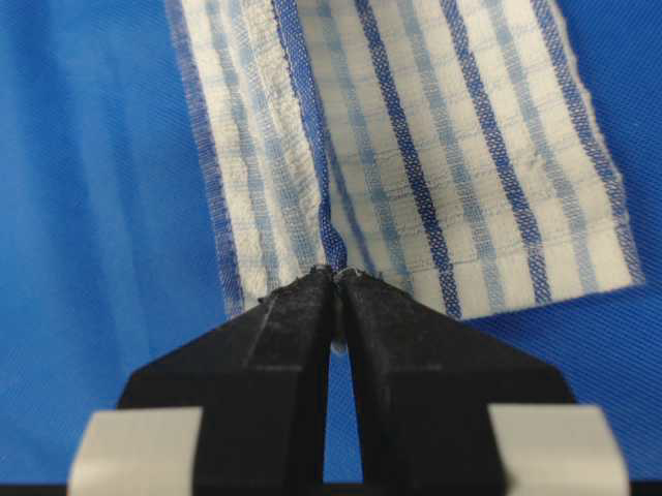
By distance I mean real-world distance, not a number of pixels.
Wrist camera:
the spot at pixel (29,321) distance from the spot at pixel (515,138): 176 mm
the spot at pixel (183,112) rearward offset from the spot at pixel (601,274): 33 mm
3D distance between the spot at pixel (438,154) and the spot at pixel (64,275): 135 mm
